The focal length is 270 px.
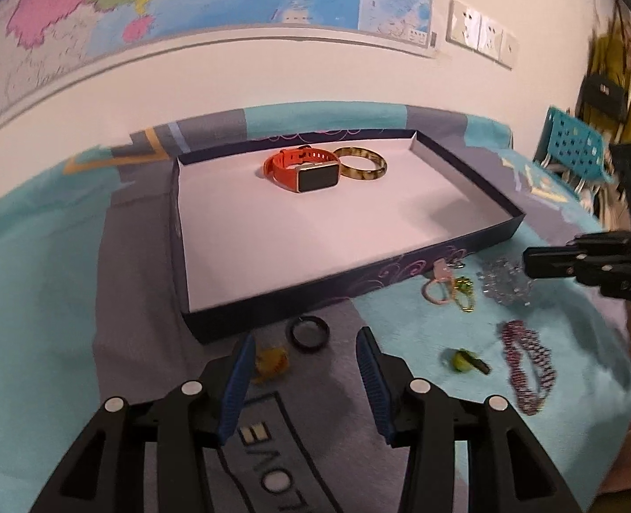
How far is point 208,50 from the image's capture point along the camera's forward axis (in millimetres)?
231

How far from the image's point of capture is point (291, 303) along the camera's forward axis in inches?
5.65

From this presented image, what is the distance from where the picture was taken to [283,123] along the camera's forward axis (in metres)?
0.318

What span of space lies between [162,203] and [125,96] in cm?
16.0

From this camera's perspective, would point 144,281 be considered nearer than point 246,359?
No

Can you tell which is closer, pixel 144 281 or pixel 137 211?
pixel 144 281

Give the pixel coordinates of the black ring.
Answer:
(307, 333)

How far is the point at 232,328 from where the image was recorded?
0.138 metres

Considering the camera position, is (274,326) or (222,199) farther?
(222,199)

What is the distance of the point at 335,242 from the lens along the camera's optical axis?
0.659 ft

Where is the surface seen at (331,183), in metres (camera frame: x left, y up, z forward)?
(-0.015, 0.068, 0.247)

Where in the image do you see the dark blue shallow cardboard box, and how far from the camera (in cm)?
[347, 285], 15.4 cm

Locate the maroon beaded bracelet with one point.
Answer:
(525,370)

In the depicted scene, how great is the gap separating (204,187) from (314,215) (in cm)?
11.0

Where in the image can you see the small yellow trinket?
[272, 364]

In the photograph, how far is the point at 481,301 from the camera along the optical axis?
17.4 centimetres

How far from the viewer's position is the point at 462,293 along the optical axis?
0.585ft

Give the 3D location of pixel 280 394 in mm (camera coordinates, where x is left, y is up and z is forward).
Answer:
(17, -69, 124)

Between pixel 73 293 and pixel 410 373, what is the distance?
0.228 meters

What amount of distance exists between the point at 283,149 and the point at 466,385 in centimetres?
26.6

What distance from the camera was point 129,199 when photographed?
0.223 m
